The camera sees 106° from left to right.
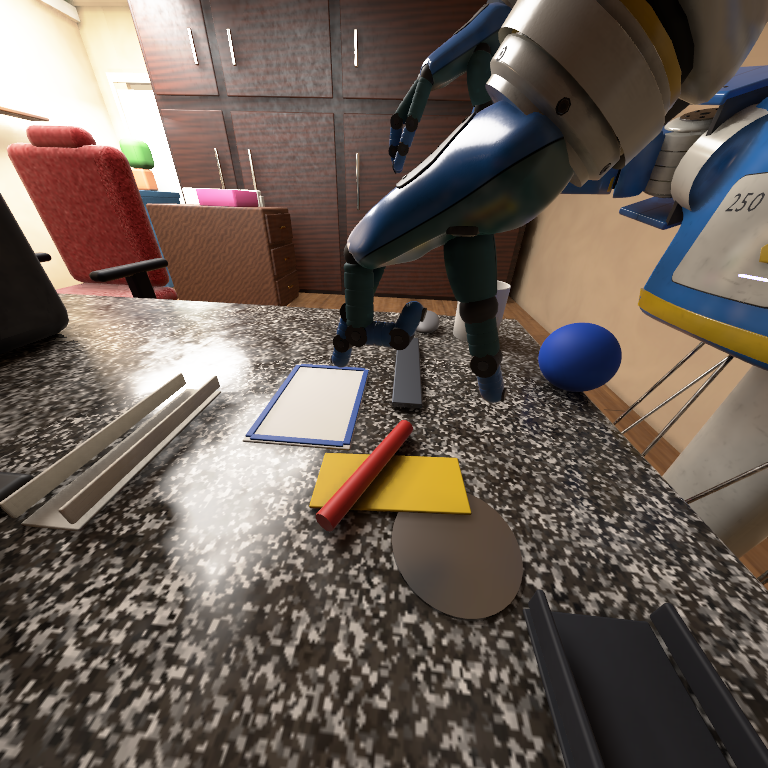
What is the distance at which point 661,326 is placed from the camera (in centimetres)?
158.4

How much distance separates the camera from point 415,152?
9.411 ft

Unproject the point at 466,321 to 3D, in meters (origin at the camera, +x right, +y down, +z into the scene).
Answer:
(0.050, -0.038, 0.171)

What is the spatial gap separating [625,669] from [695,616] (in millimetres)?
74

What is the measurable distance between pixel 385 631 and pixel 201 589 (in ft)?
0.419

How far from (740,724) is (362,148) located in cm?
376.5

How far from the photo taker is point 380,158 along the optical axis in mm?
2916

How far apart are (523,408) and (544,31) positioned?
0.362 meters

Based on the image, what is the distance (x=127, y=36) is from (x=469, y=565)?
18.658 feet

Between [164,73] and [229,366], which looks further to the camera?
[164,73]

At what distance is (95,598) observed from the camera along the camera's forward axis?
0.619ft

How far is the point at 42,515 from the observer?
9.17 inches

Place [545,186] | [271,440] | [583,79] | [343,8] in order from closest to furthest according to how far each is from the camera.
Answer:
[583,79]
[545,186]
[271,440]
[343,8]

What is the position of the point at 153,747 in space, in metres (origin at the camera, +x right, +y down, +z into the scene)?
(-0.112, 0.176, 0.138)

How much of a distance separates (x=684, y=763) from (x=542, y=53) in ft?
0.992

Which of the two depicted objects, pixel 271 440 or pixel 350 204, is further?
pixel 350 204

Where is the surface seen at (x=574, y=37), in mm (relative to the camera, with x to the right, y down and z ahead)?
(52, -95, 78)

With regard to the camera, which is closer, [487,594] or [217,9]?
[487,594]

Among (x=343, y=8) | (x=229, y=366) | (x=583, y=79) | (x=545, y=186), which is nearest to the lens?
(x=583, y=79)

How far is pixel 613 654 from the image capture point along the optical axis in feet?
0.561

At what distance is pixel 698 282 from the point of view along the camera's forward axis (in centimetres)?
39.2

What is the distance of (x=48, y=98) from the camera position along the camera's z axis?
2914mm

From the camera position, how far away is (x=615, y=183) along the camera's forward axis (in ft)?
1.693
